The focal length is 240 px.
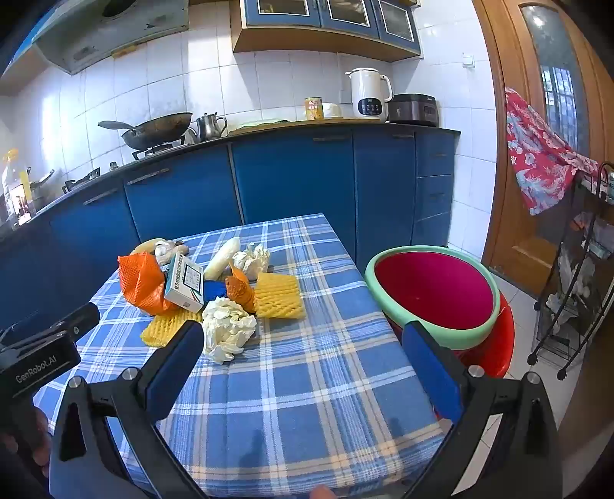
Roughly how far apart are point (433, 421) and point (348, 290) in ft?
0.670

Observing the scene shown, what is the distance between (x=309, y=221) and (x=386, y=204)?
60.7 cm

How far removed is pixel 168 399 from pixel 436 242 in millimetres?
1540

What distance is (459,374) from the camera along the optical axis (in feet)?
0.202

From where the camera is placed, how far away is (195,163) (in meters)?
0.650

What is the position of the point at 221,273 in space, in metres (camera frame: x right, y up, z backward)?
(-0.142, -0.033, -0.380)

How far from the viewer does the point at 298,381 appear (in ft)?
0.656

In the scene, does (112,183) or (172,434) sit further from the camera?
(112,183)

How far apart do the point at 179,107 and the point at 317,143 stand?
783mm

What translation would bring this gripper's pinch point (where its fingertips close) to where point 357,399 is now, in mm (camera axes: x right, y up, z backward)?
(44, -91, -46)

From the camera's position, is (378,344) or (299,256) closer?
(378,344)

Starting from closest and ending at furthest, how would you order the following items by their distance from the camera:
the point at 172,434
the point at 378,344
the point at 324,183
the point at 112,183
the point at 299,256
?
1. the point at 172,434
2. the point at 378,344
3. the point at 299,256
4. the point at 112,183
5. the point at 324,183

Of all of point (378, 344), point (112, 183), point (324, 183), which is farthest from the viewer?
point (324, 183)

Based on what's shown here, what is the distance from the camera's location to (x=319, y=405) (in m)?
0.175

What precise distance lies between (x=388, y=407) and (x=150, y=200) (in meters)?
0.801

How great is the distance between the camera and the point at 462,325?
395mm

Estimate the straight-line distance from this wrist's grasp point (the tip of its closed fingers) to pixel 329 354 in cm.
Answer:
12.0

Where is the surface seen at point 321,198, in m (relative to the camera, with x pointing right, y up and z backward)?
(0.063, 0.214, -0.882)

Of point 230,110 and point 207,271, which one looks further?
point 230,110

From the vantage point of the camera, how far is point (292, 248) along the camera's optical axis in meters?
0.445

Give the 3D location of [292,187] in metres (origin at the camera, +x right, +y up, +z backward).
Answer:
(-0.045, 0.236, -0.816)

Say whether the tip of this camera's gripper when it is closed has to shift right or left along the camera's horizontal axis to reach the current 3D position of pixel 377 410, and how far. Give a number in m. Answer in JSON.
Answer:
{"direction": "right", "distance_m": 0.060}

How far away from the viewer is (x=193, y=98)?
0.914 m

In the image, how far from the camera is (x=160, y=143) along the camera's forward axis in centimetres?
74.5

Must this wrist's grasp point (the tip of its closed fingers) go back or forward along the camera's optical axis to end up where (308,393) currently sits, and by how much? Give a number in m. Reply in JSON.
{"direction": "forward", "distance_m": 0.058}

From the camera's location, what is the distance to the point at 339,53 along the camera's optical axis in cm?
106.4

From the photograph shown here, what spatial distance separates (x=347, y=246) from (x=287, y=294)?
2.539ft
